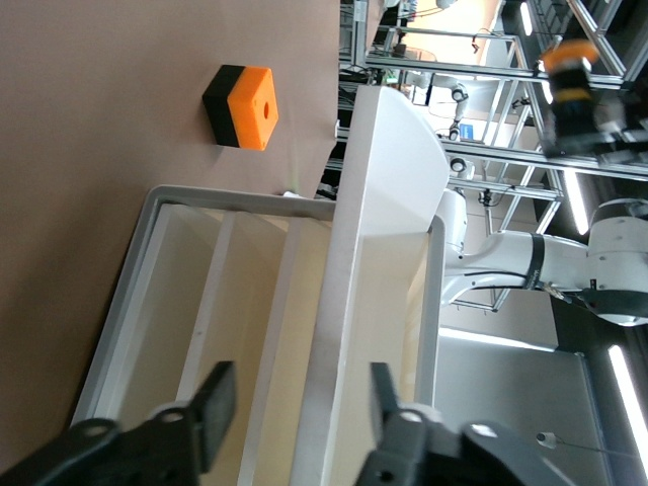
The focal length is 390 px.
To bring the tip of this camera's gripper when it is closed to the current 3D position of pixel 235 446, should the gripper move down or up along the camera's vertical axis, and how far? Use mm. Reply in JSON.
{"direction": "down", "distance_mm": 101}

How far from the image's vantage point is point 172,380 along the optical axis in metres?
0.352

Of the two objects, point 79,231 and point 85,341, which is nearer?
point 79,231

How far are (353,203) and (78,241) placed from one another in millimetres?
234

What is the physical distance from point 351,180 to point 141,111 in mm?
248

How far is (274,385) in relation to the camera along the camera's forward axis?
331mm

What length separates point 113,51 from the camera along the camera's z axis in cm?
31.6

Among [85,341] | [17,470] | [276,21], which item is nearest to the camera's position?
[17,470]

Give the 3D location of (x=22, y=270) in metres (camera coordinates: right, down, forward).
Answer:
(-0.207, 0.016, 0.265)

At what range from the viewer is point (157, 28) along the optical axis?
364 millimetres

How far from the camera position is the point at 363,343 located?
0.340 m

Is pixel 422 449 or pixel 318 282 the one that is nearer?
pixel 422 449

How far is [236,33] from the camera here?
20.66 inches

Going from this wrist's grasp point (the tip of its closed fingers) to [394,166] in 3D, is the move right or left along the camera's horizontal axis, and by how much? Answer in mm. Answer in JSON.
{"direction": "right", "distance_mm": 57}

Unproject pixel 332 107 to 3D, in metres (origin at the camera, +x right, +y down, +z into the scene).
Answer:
(0.018, -0.459, 1.289)

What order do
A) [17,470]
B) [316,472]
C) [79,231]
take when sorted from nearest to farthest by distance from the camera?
[17,470] < [316,472] < [79,231]

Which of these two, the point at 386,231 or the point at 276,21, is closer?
the point at 386,231

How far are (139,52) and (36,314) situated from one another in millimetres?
234

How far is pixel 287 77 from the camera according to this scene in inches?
30.21

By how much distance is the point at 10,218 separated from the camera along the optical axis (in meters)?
0.251

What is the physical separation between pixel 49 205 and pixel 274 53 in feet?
1.706

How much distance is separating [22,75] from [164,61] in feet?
0.520

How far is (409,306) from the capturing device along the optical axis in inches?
13.81

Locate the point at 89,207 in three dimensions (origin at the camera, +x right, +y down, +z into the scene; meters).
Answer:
(-0.193, -0.033, 0.316)

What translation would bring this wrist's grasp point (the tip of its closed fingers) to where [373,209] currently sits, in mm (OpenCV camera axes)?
(45, -91, 129)

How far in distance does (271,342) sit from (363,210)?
137 millimetres

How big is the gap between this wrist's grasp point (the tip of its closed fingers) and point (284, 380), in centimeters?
18.1
